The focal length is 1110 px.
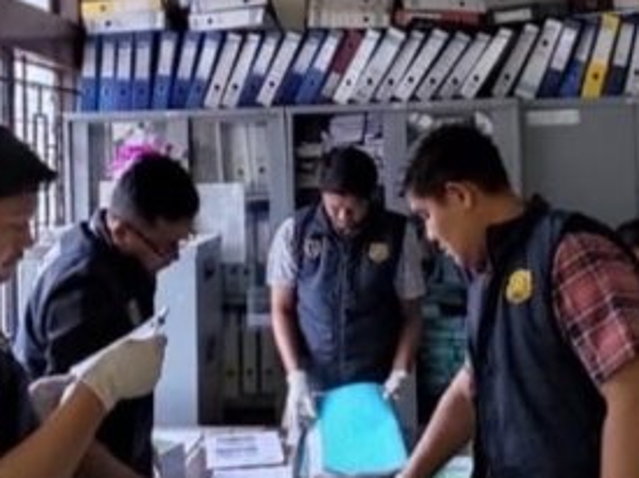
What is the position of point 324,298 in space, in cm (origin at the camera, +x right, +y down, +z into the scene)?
(2, 19, 353)

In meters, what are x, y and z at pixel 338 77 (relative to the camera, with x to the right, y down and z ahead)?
(0.07, -0.59, 4.05)

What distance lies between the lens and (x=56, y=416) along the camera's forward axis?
1.40m

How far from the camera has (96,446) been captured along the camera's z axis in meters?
1.93

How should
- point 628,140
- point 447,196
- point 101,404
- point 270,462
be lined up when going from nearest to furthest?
point 101,404 → point 447,196 → point 270,462 → point 628,140

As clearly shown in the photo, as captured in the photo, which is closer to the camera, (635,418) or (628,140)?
(635,418)

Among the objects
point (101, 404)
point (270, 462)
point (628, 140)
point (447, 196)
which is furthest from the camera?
point (628, 140)

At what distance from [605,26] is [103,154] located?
1.90m

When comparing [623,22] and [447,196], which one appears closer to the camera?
[447,196]

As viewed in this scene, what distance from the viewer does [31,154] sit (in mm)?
1447

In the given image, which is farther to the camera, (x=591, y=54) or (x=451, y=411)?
(x=591, y=54)

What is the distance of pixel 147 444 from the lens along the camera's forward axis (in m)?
2.13

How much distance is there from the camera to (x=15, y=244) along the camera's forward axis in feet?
4.80

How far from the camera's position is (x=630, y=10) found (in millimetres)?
3993

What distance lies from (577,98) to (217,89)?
4.28 feet

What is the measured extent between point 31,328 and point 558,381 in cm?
103

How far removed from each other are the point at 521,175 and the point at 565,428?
2425 mm

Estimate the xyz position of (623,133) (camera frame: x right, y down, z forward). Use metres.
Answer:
(1.09, -0.38, 3.89)

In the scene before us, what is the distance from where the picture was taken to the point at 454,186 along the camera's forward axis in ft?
5.49

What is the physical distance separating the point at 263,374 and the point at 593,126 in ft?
4.92

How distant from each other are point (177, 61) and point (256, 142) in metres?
0.41

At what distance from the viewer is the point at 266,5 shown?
4.15 m

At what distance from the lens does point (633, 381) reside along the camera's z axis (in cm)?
148
